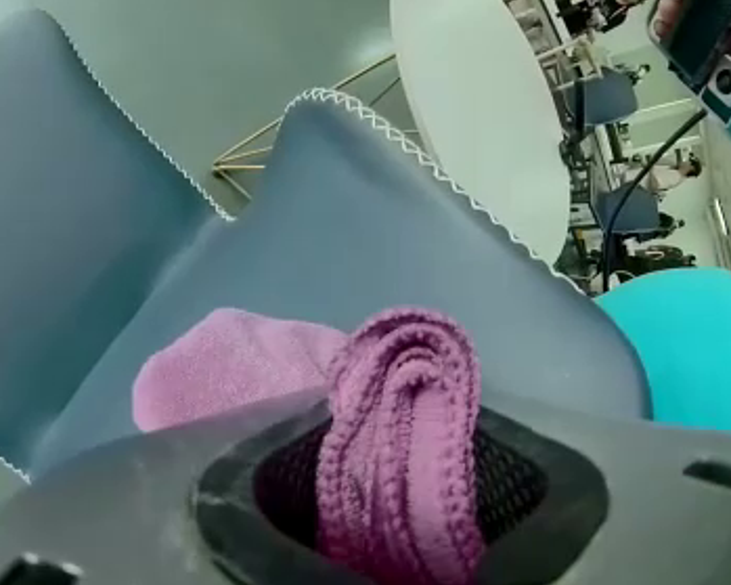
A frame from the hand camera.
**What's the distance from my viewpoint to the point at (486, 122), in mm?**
311 millimetres

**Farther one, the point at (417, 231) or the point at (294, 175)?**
the point at (294, 175)

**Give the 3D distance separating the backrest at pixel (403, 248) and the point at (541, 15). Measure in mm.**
2543 millimetres

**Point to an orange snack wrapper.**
not in view

